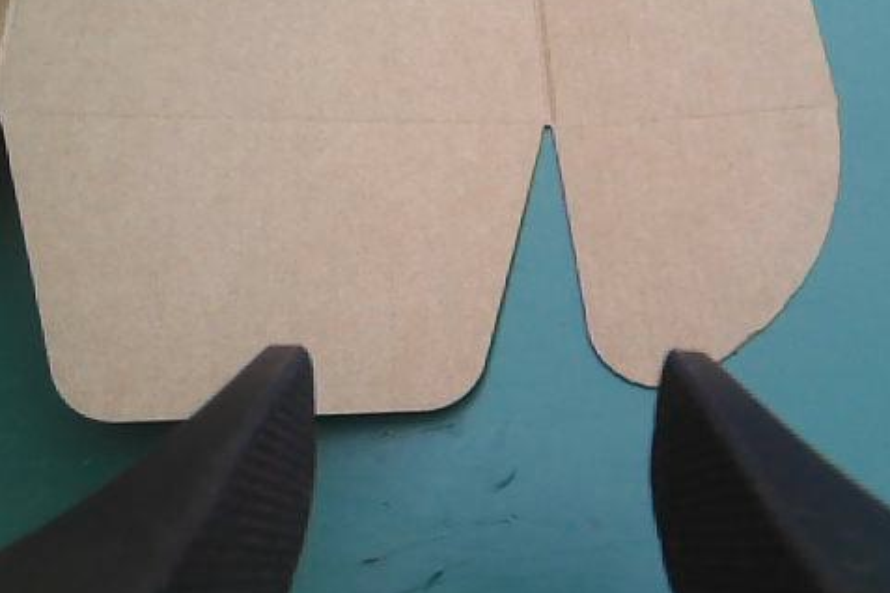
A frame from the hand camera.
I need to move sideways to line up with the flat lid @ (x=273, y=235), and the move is 6.6 cm to the left.
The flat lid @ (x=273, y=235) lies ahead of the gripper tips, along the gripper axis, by 16.3 cm.
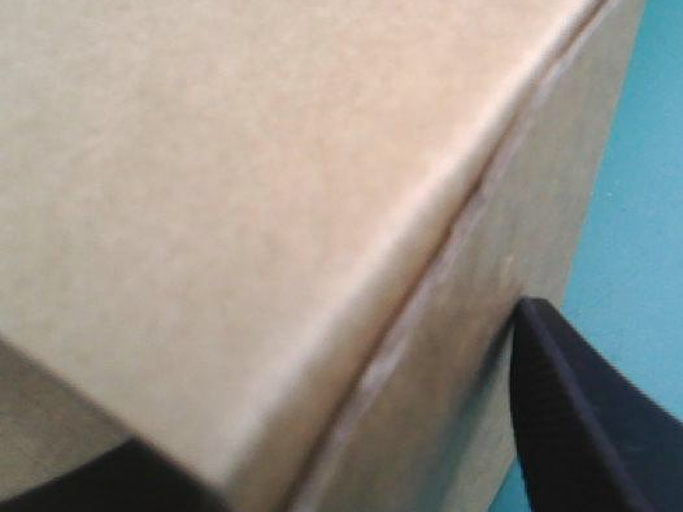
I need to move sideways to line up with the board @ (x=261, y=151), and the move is 1.8 cm to the left.
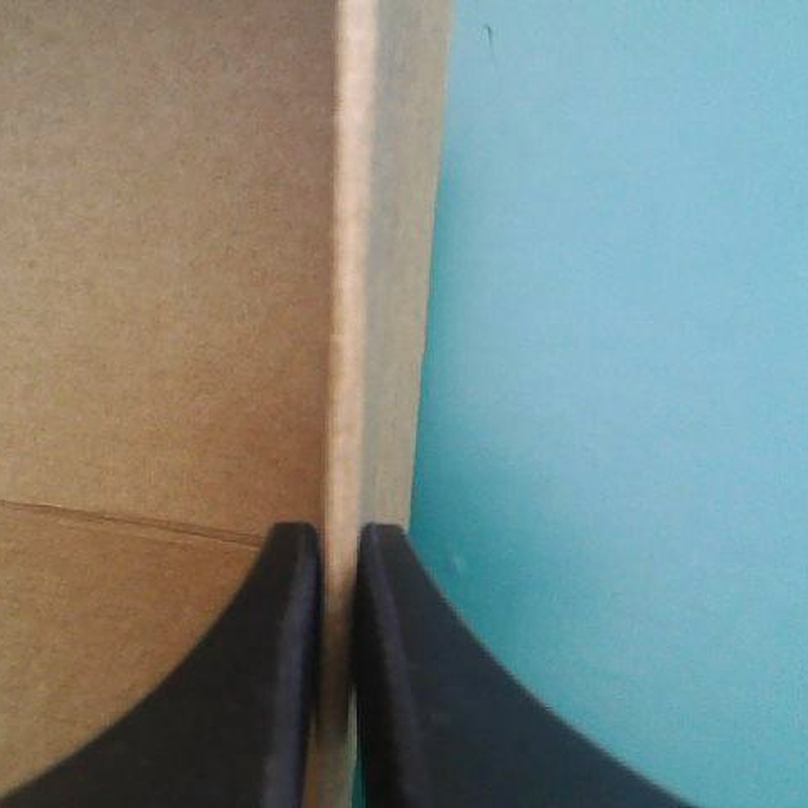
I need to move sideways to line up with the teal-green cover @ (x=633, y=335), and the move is 8.9 cm to the right.
